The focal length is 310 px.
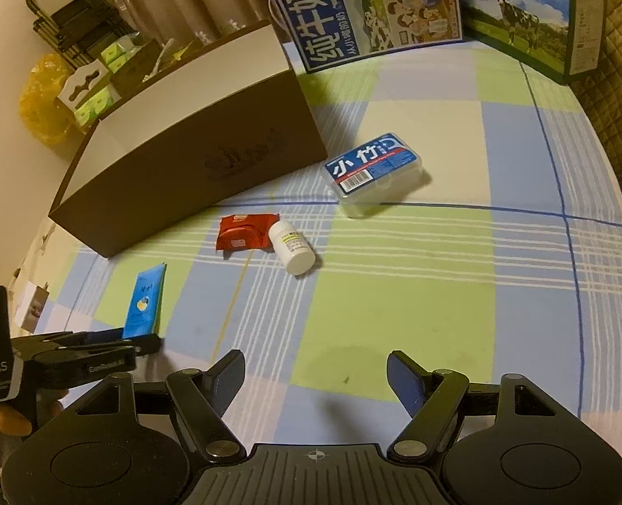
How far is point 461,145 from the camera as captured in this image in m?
0.303

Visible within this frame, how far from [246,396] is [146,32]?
2.141m

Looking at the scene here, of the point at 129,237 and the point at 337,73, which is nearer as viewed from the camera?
the point at 129,237

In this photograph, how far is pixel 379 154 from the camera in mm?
286

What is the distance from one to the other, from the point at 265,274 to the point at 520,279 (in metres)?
0.225

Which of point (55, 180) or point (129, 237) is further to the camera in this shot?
point (55, 180)

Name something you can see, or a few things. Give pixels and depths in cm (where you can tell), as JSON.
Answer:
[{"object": "red packet", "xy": [243, 236], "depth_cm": 31.0}, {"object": "yellow bag", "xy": [43, 99]}, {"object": "tube", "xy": [145, 300], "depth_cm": 31.6}]

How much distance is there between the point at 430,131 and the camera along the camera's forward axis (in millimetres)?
327

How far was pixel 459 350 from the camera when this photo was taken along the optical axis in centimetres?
20.6

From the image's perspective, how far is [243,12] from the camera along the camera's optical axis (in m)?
1.306

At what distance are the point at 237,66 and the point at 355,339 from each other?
457 millimetres

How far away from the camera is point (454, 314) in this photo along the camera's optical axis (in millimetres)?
221

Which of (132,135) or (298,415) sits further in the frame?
(132,135)

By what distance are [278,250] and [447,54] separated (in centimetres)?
42.2

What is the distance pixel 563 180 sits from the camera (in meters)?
0.242

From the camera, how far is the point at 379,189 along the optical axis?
0.921 ft

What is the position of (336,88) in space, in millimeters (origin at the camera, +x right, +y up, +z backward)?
(37, 244, -429)

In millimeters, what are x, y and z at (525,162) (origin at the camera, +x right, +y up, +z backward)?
(219, 98, -267)
